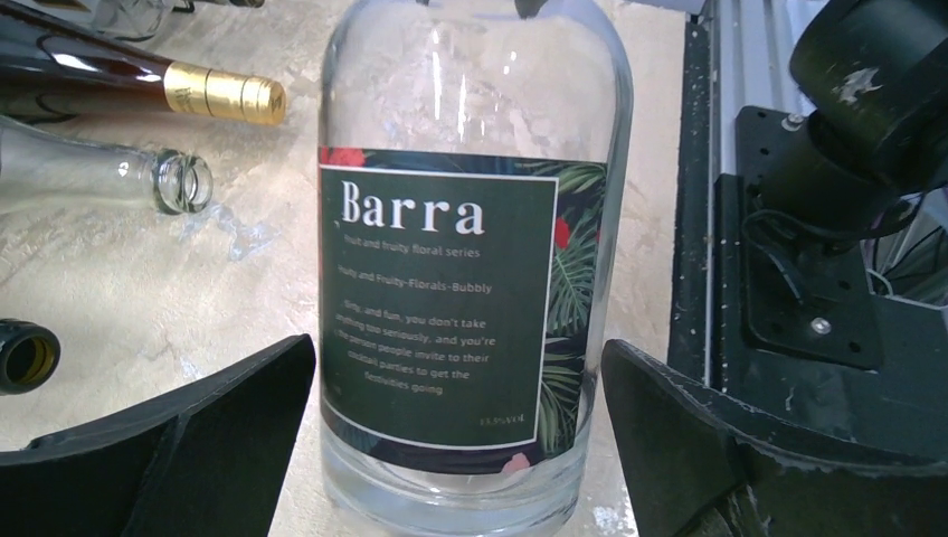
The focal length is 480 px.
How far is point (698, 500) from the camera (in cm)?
8.6
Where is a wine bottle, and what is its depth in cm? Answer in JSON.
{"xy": [60, 172], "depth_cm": 22.9}
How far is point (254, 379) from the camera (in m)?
0.110
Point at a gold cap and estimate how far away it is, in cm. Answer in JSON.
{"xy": [206, 92], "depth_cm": 28.7}
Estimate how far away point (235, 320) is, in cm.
25.6
